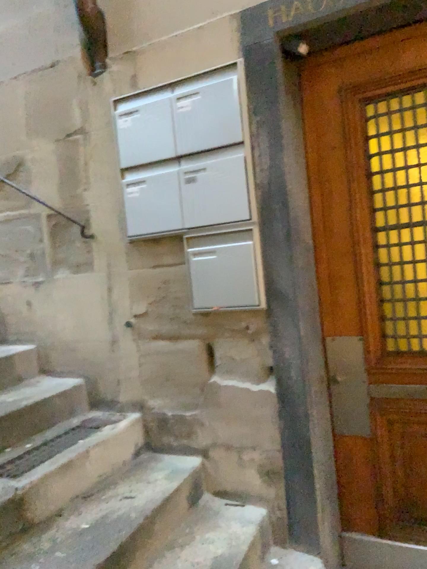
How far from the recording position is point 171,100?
6.58 feet

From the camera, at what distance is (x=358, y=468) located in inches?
77.9

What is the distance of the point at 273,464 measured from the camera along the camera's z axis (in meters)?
1.89

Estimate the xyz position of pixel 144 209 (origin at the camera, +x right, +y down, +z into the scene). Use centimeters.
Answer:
(-30, -31, 210)

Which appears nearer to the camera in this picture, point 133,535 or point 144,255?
point 133,535

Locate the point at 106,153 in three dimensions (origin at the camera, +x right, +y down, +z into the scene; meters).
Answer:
(-0.49, -0.57, 2.18)

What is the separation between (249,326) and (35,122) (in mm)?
1526

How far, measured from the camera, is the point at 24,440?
1.88 meters

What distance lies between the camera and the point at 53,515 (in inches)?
63.0

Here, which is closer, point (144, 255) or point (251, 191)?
point (251, 191)

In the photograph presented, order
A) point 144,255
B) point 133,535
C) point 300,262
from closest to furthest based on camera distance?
point 133,535
point 300,262
point 144,255

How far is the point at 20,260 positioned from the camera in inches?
100

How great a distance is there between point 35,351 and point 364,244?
169 centimetres

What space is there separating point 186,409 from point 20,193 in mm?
1411

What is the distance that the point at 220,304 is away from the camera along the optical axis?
6.31 feet

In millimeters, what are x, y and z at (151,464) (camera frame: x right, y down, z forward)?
(-254, 773, 1974)

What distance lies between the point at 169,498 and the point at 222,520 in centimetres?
24

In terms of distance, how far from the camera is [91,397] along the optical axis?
7.45 ft

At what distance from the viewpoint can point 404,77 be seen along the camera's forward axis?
1.77 m

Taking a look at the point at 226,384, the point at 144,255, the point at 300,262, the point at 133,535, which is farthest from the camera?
the point at 144,255

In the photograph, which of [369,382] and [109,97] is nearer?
[369,382]

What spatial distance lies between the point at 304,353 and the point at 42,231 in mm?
1474

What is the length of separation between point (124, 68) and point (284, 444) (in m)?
1.79
